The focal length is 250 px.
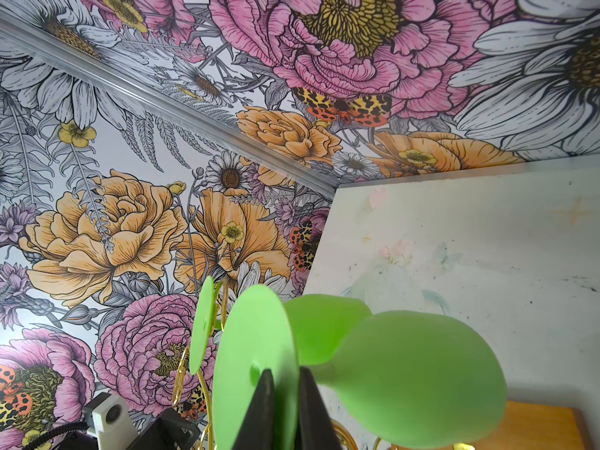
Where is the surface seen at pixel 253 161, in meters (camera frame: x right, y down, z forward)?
(-0.138, -0.170, 0.728)

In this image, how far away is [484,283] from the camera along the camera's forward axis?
35.3 centimetres

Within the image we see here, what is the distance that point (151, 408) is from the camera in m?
0.66

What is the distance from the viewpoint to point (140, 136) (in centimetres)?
60.9

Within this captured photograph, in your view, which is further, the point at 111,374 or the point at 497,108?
the point at 111,374

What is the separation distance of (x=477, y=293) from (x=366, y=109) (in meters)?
0.29

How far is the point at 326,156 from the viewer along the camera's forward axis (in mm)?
634

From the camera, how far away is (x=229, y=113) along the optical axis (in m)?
0.59

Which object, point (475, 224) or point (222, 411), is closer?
point (222, 411)

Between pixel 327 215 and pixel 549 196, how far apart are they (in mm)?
561

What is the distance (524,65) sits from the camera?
24.7cm

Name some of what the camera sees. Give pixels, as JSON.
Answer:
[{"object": "wine glass rack", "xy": [437, 386]}]

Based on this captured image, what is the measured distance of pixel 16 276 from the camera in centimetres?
52.5

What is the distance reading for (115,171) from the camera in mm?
591

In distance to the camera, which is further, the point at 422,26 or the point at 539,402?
the point at 539,402

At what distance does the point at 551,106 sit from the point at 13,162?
2.968ft

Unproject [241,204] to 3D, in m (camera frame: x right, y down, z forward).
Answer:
(-0.173, -0.053, 0.723)

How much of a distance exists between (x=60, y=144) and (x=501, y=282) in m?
0.86
